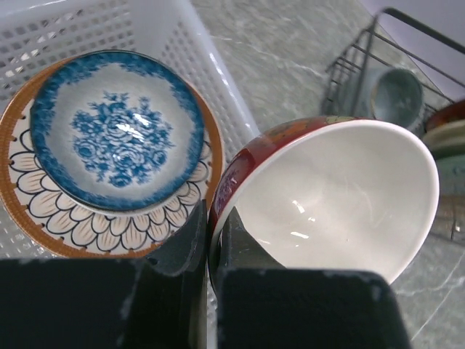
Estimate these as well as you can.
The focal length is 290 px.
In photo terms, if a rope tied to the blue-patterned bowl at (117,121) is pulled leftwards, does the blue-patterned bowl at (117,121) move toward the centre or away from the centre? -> away from the centre
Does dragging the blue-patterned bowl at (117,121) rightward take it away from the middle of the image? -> no
